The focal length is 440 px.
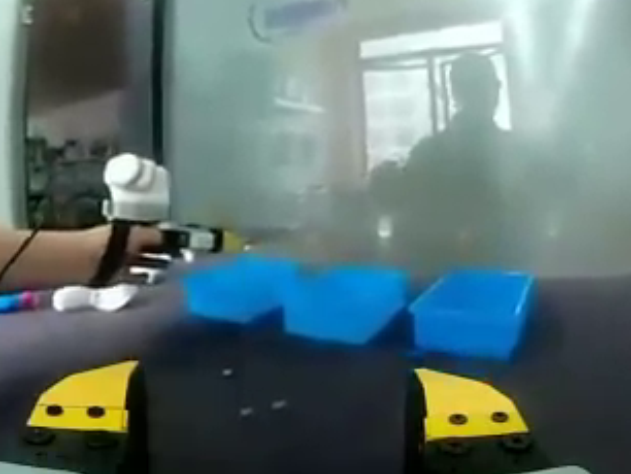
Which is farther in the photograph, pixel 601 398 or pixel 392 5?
pixel 392 5

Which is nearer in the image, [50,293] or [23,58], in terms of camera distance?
[50,293]

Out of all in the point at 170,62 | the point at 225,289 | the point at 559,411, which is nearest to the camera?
the point at 559,411

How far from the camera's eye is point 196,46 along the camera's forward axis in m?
0.939

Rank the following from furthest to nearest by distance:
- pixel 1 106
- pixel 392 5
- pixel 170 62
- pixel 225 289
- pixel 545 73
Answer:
pixel 1 106 > pixel 170 62 > pixel 392 5 > pixel 545 73 > pixel 225 289

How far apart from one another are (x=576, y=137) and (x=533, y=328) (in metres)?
0.341

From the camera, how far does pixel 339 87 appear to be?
0.790 meters

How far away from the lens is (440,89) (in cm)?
70.1

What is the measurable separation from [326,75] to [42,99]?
129.8 cm

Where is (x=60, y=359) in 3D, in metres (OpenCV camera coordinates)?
(-0.272, 0.145, 0.407)

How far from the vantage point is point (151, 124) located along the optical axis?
3.244 ft

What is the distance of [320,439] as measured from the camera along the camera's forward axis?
11.76 inches

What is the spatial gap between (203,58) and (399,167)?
1.759 feet

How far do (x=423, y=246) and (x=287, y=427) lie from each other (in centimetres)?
51.7

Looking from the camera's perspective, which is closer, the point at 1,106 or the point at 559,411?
the point at 559,411

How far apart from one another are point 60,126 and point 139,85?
64.8 cm

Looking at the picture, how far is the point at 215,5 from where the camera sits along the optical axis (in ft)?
2.939

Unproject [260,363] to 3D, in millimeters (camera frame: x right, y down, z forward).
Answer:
(-54, 132, 437)

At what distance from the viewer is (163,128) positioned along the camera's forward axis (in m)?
1.021

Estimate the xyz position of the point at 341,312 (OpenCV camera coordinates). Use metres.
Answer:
(0.029, 0.085, 0.488)

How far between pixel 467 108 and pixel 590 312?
0.392 metres

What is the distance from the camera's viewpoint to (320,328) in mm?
504

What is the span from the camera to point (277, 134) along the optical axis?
0.872 meters
